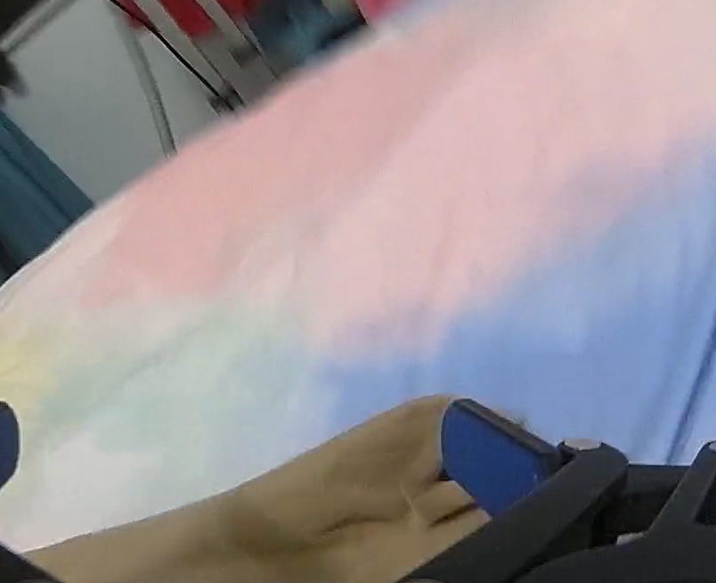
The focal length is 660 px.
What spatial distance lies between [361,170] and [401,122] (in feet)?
0.157

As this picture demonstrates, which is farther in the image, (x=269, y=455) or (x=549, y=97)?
(x=549, y=97)

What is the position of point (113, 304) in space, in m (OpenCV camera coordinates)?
(-0.189, 0.011, 0.489)

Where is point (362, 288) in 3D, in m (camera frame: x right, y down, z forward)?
(0.003, -0.002, 0.354)

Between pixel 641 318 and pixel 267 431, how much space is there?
186mm

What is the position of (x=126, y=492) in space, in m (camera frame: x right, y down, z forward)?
(-0.126, 0.115, 0.344)

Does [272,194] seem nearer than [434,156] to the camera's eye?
No

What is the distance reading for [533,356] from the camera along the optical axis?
0.933 ft

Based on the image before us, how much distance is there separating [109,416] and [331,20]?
3.536ft

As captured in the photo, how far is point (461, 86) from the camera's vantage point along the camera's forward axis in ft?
1.359

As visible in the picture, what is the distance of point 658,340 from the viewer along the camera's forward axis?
0.255 metres

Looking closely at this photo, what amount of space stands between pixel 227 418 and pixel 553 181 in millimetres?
214

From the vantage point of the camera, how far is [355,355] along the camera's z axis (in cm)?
32.8

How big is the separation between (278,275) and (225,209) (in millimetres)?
125

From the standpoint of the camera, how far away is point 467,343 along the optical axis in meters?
0.304

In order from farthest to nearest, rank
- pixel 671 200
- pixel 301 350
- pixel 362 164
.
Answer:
1. pixel 362 164
2. pixel 301 350
3. pixel 671 200

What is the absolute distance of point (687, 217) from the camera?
0.283 meters

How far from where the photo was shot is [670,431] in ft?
0.748

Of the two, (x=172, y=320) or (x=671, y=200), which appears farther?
(x=172, y=320)

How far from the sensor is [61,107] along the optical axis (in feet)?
5.307

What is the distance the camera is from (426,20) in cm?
52.2

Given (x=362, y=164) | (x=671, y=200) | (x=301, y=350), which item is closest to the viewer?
(x=671, y=200)

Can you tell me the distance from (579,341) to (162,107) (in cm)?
159.4
